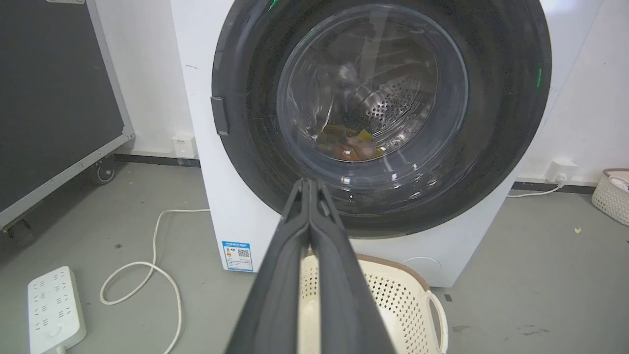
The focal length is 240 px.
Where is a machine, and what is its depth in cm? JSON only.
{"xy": [288, 161], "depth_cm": 44.8}
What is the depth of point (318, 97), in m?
0.426
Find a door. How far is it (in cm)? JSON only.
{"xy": [245, 162], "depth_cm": 42.7}
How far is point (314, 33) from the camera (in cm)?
35.1
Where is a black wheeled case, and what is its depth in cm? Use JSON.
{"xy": [53, 98], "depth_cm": 70.9}
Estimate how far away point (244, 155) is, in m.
0.421
